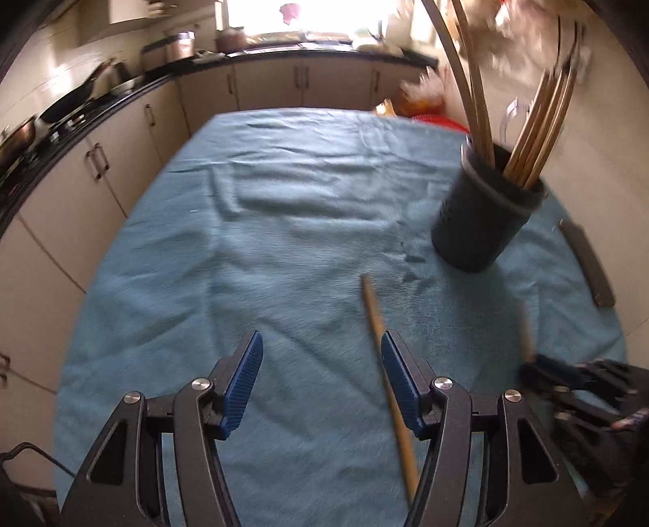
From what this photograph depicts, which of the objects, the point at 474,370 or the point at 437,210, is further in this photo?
the point at 437,210

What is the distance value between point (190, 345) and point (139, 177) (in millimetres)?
1152

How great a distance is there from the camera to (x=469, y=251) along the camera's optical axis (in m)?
0.186

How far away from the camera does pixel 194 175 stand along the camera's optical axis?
0.897 feet

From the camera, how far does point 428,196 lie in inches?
10.46

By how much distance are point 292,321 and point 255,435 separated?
8.3 centimetres

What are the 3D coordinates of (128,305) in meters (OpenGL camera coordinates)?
(-0.168, -0.031, -0.166)

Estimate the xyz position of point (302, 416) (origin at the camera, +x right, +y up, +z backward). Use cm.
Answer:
(-1.2, -9.0, -13.4)

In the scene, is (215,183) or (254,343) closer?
(254,343)

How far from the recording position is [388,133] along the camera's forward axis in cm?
36.6

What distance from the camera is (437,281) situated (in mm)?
197

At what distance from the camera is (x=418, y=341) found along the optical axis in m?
0.166

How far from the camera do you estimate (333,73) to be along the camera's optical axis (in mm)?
1007

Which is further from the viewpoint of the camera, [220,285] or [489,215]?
[220,285]

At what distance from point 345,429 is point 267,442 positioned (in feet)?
0.158

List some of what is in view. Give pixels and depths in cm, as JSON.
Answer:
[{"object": "wooden stick", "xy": [375, 313], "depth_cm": 17.7}, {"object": "dark utensil holder", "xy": [485, 209], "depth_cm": 15.2}, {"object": "blue cloth", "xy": [284, 227], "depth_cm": 22.4}]

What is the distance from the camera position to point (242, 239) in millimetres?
214

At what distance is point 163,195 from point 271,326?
22.2cm
